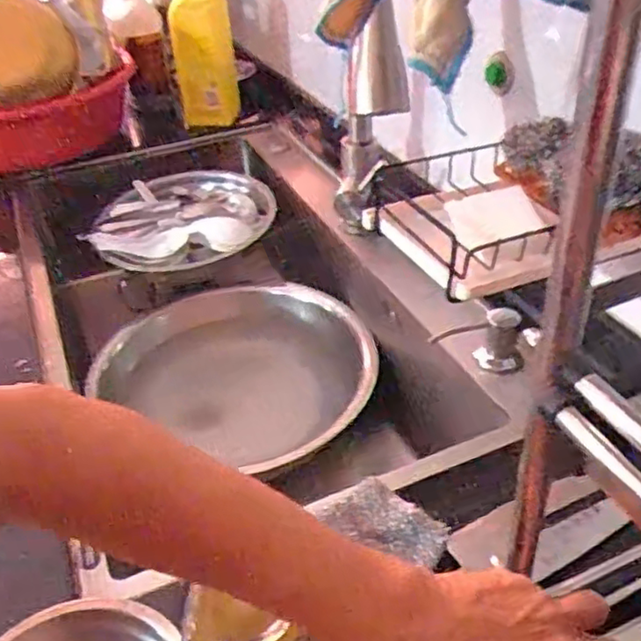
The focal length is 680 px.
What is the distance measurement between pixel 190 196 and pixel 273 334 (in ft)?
0.825

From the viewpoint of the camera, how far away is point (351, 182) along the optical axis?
0.837 metres

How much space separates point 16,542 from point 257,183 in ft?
2.292

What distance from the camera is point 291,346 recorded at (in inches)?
38.48

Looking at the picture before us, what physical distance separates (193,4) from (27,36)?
26.6 cm

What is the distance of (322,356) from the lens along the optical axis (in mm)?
983

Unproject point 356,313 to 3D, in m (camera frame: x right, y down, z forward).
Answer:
(0.049, -0.010, 0.909)

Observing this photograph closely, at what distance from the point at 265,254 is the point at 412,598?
27.48 inches

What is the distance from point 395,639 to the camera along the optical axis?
0.307m

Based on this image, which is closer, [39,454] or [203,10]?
[39,454]

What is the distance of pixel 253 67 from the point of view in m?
1.362

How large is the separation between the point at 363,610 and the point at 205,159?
0.969m

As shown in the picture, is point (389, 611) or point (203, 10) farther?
point (203, 10)

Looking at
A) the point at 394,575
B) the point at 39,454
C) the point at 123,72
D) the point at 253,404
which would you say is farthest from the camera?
the point at 123,72

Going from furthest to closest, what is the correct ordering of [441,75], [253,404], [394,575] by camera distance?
[253,404]
[441,75]
[394,575]

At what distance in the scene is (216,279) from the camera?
3.227 ft

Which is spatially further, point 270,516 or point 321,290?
point 321,290

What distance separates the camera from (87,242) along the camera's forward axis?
0.949 m

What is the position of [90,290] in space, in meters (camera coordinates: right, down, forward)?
(-0.335, -0.044, 0.983)

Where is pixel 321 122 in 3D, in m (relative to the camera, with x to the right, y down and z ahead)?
(0.002, -0.355, 1.214)

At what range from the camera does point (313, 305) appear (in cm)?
94.3

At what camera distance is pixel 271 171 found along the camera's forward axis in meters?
1.126

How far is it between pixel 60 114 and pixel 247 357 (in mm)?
498
